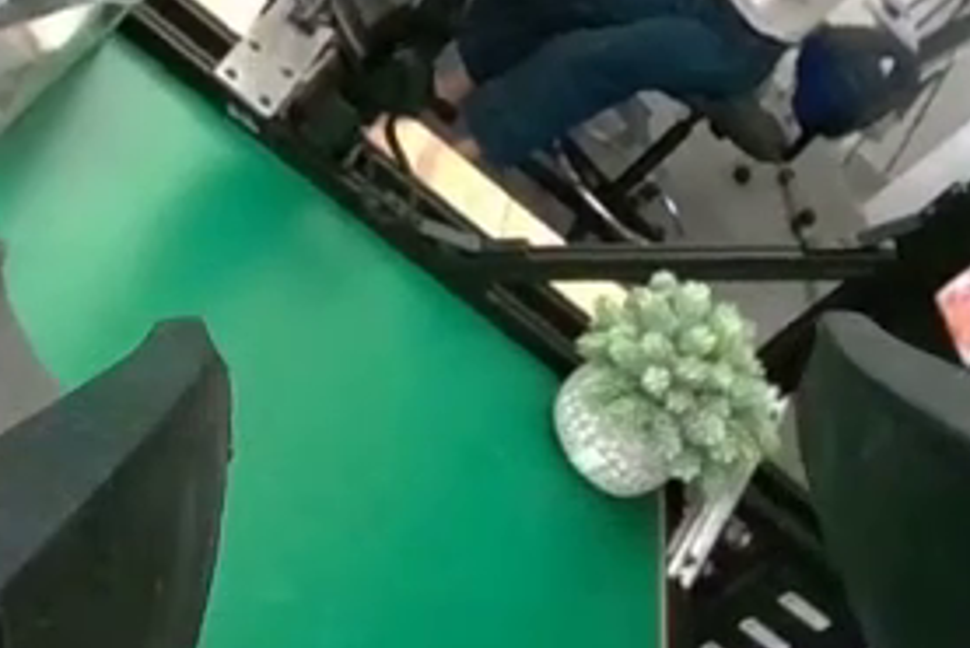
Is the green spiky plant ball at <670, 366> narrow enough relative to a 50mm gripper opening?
No.

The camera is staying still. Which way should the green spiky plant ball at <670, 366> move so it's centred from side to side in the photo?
Left.

